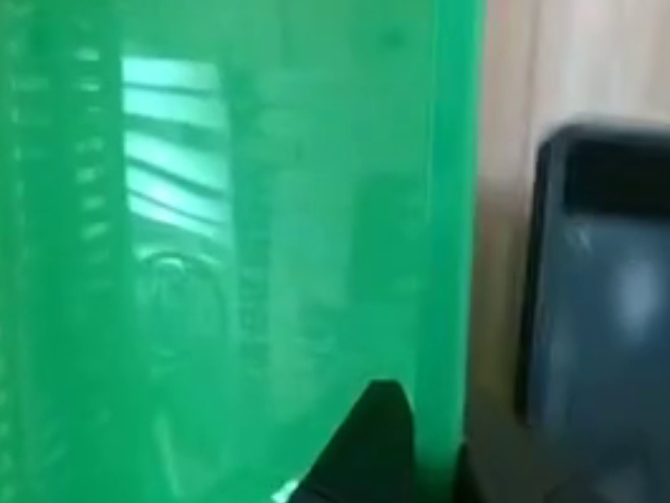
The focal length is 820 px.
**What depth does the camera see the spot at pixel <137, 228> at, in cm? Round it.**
About 19 cm.

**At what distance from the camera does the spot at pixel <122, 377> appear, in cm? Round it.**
19 cm.

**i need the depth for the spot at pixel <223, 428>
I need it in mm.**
About 186 mm from the camera.

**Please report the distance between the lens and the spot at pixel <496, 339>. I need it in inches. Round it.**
Depth: 11 in.

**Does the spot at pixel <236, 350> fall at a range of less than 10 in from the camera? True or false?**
True

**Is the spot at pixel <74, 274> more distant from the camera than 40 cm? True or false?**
False

